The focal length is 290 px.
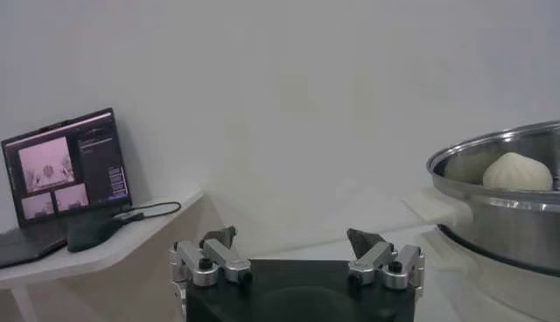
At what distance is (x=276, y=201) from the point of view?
2.289ft

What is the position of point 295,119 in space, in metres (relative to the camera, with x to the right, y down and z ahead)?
(0.035, -0.107, 0.669)

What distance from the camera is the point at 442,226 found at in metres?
0.336

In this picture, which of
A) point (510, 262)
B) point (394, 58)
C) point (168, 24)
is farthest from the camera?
point (168, 24)

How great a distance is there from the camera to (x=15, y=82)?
758 mm

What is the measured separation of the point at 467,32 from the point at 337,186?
421 millimetres

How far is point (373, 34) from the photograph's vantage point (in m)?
0.622

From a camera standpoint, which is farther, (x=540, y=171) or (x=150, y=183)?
(x=150, y=183)

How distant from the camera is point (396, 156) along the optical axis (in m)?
0.645

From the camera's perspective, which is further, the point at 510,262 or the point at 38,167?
the point at 38,167

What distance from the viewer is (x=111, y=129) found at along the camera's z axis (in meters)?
0.700

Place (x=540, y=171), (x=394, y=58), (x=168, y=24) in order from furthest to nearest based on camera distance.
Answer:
(x=168, y=24), (x=394, y=58), (x=540, y=171)

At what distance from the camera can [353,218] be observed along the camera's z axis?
0.675 metres

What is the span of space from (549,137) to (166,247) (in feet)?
2.608

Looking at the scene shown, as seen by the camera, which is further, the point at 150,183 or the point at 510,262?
the point at 150,183

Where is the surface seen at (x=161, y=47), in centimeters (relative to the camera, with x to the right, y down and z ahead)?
(-28.7, -28.5, 69.5)

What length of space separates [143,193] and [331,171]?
48.0 centimetres

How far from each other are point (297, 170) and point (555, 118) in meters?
0.539

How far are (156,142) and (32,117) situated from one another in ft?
1.169

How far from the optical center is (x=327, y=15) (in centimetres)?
63.2

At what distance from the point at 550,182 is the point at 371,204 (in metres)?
0.327

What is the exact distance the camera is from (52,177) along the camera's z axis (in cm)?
72.4

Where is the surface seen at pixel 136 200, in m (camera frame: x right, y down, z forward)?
(-0.371, 0.091, 0.744)
